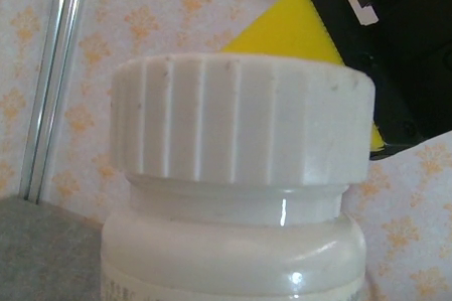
Q1. Report the depth value at the cap located at (199, 117).
A1. About 4.6 centimeters from the camera.

Q2. width of the cap located at (199, 117)?
A2. 1.5 centimeters, roughly.

Q3. What depth does the camera see the bottle located at (233, 255) at?
A3. It's roughly 4.6 centimeters from the lens.

Q4. longest dimension the cap located at (199, 117)
A4. close to 3.7 centimeters

